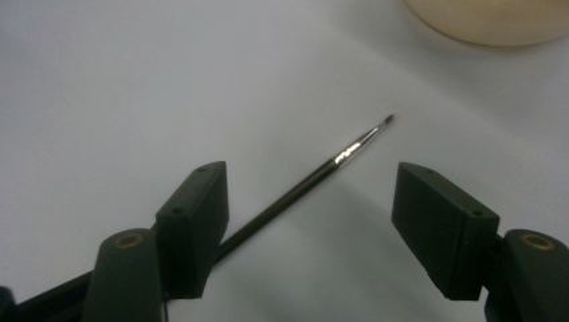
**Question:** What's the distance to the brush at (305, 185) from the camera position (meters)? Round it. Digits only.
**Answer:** 0.14

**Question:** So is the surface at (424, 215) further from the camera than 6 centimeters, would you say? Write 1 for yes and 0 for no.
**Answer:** 1

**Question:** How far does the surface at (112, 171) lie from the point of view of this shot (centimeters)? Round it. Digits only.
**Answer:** 15

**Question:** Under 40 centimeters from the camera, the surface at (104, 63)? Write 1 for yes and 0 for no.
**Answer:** 1

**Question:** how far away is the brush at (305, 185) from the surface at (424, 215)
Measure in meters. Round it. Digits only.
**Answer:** 0.06

